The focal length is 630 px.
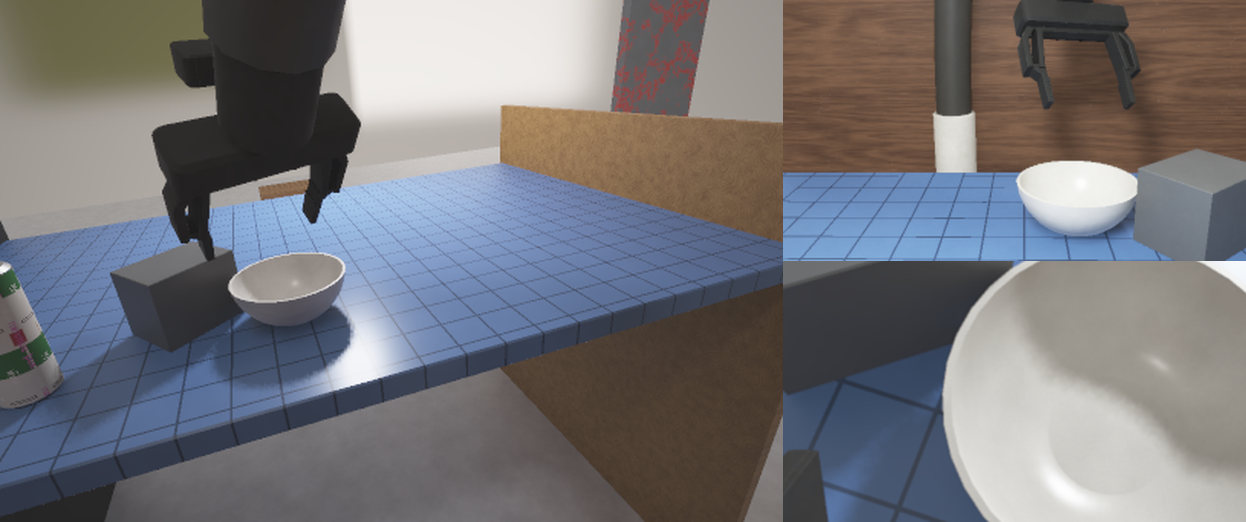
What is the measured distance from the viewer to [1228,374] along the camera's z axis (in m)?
0.267

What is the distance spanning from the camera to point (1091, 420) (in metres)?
0.278

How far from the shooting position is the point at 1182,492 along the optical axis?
26.4 cm

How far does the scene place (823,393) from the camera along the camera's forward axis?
28.4cm

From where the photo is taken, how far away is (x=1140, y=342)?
283mm

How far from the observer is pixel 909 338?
10.75 inches

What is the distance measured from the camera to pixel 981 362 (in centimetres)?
25.6

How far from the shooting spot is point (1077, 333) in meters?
0.282

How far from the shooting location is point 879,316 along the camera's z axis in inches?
9.71

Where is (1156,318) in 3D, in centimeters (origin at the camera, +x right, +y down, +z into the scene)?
(6.3, -3.2, 27.7)
